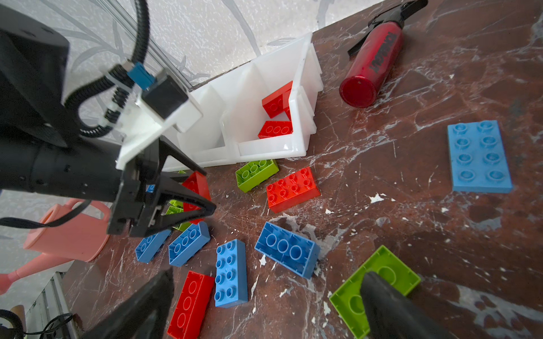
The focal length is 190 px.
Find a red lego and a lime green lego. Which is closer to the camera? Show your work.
Red lego: at (295, 188), depth ≈ 23.3 cm
Lime green lego: at (383, 263), depth ≈ 15.9 cm
Compare the depths: 15.9 < 23.3
Closer: lime green lego
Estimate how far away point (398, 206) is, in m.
0.184
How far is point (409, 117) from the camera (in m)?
0.223
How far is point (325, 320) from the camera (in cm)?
17.0
